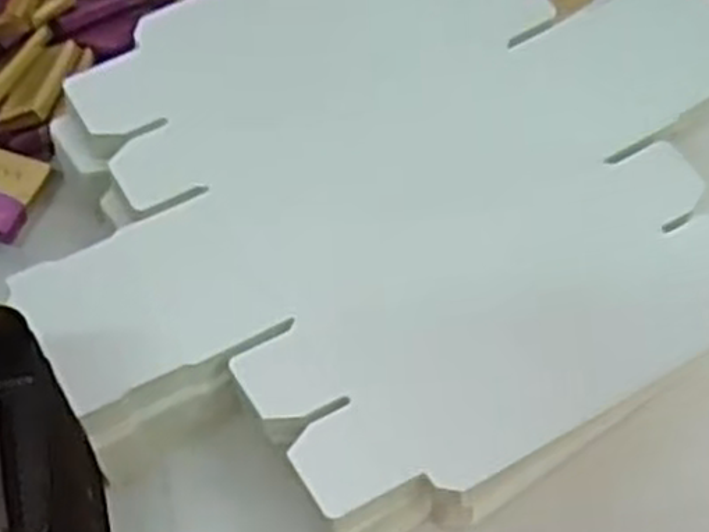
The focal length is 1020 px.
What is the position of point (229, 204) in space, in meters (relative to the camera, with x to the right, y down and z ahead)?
(-0.038, -0.019, 0.318)

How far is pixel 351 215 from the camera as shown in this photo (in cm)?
31.8

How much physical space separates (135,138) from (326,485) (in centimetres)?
13.1

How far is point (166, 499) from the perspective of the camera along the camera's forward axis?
0.975 feet

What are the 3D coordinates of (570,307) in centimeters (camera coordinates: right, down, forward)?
(6.4, 1.2, 30.1)

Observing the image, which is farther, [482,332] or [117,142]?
[117,142]

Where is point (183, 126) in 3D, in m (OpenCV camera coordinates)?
(-0.054, -0.044, 0.331)

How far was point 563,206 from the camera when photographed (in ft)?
1.048

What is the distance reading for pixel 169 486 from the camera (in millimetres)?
299

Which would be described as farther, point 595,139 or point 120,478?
point 595,139

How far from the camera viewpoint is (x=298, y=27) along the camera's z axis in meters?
0.348

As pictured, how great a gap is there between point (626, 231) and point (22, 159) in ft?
0.670

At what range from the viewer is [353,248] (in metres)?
0.312

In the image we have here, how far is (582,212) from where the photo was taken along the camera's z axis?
31.8cm

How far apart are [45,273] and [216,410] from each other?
0.210ft

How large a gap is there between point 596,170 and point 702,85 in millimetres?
47

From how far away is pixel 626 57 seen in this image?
343 mm

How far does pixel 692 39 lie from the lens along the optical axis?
1.125 feet

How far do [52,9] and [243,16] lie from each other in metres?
0.079

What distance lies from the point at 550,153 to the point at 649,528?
121 millimetres
